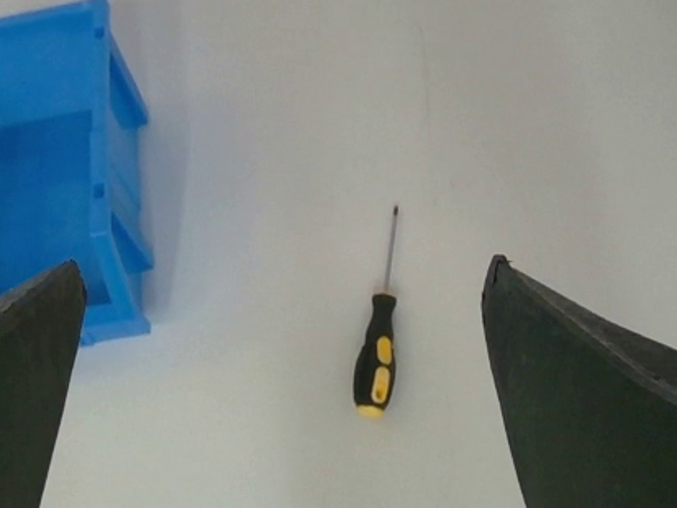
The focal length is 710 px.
Input: How far back from the lens is the spot at pixel [36, 128]? Answer in a sentence.
Output: It's roughly 0.591 metres from the lens.
Input: Quick one: depth of the spot at pixel [484, 45]? Answer in a sentence.
Output: The camera is 0.601 metres from the spot at pixel [484, 45].
Input: distance from the spot at pixel [220, 164] to the spot at pixel [613, 366]? Tell me briefly.
Output: Approximately 0.499 metres.
Input: In this picture, how far from the camera is the spot at pixel [49, 212]? Tell me briefly.
Output: 0.555 metres, roughly.
Input: Given the spot at pixel [366, 325] and the spot at pixel [613, 366], return the one farther from the camera. Answer in a sentence.
Output: The spot at pixel [366, 325] is more distant.
Input: Estimate the distance between the camera and the spot at pixel [190, 95]. Answer in a sentence.
Output: That's 0.599 metres.
Input: Length of the straight line joining the spot at pixel [36, 128] and the spot at pixel [190, 95]? Tell me briefly.
Output: About 0.137 metres apart.
Input: Estimate depth: the spot at pixel [220, 164]. Answer in a sentence.
Output: Its depth is about 0.568 metres.
